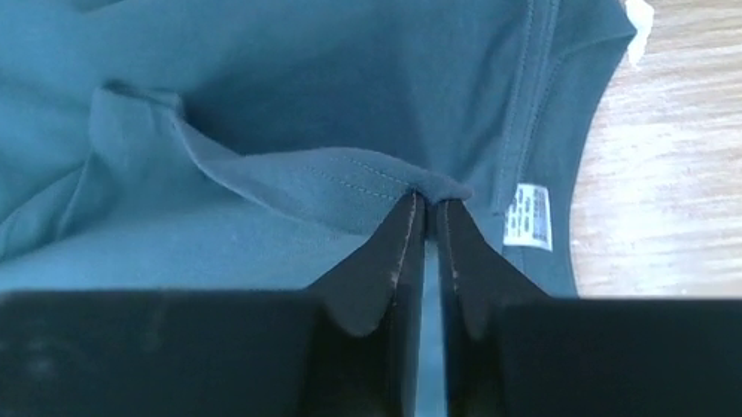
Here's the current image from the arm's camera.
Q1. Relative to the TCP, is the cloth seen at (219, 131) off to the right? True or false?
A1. False.

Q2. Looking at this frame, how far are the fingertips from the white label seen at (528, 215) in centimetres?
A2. 10.4 cm.

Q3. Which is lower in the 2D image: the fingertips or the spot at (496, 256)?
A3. The spot at (496, 256).

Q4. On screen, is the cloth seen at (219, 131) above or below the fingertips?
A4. Above.

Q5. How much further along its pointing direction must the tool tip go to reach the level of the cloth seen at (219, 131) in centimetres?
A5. 8.0 cm.

